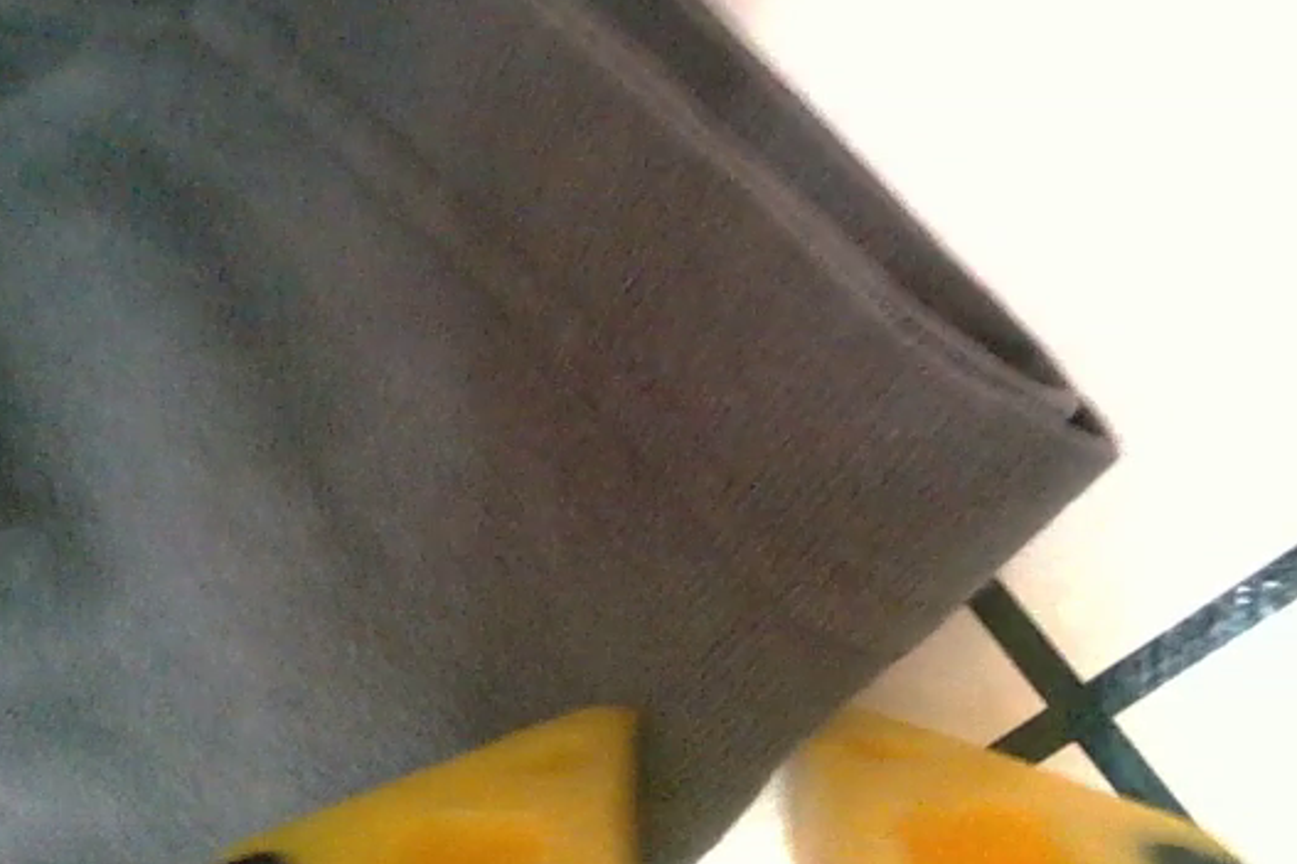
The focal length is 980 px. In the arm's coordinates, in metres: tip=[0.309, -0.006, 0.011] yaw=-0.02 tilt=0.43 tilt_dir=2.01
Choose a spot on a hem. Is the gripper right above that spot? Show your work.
Hem: pixel (889, 508)
Going straight down, the gripper lands at: (712, 753)
Gap right in the image: about 0.017 m
Gap up in the image: about 0.024 m
Image right, in the arm's axes = (cos(yaw), sin(yaw)) = (cos(-0.02), sin(-0.02)) = (1.000, -0.020)
Image up, in the arm's axes = (-sin(yaw), cos(yaw)) = (0.020, 1.000)
Move = gap right * image right + gap up * image up = 0.017 * (1.000, -0.020) + 0.024 * (0.020, 1.000) = (0.017, 0.024) m
New position = tip + move = (0.309, -0.006) + (0.017, 0.024) = (0.326, 0.018) m
Distance to move = sqrt(0.017^2 + 0.024^2) = 0.029 m
Lined up (within 0.02 m)? 0.029 >= 0.02, so no
